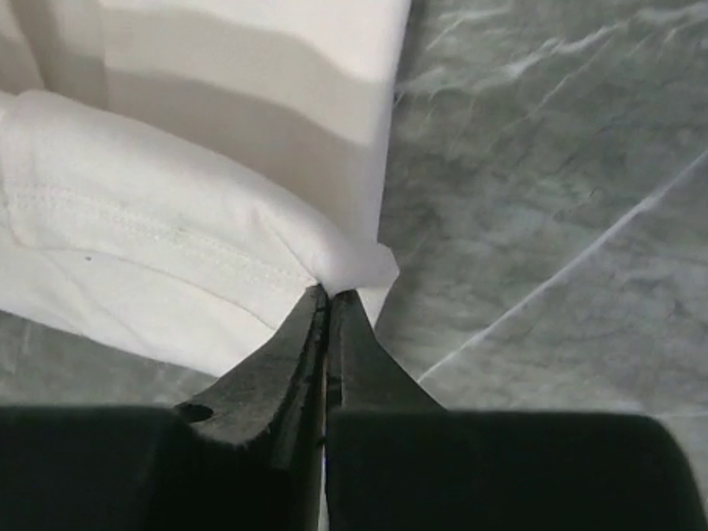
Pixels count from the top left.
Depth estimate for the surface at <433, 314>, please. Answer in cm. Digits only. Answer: 23.1
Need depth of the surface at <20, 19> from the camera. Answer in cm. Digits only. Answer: 19.6
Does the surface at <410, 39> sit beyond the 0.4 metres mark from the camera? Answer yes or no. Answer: No.
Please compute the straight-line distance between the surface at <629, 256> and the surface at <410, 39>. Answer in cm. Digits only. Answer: 9.9
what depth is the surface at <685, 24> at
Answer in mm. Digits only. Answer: 156
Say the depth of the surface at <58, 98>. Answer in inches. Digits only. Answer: 6.4
